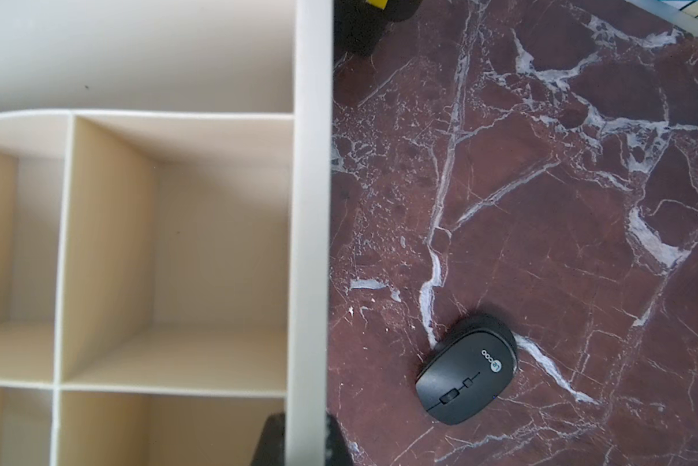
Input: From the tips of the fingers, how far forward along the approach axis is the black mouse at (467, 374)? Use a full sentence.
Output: The axial distance from the jaws to the black mouse at (467, 374) is 18.0 cm.
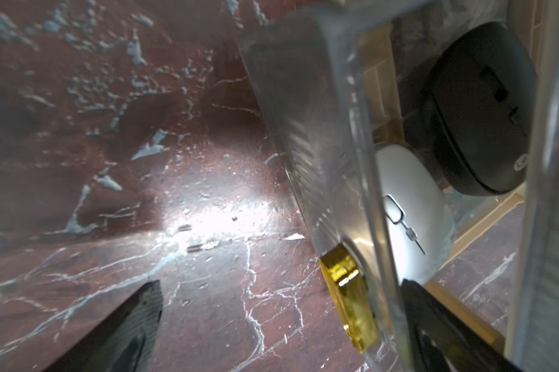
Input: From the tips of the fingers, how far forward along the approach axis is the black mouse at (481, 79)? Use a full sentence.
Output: The axial distance from the jaws to the black mouse at (481, 79) is 6.9 cm.
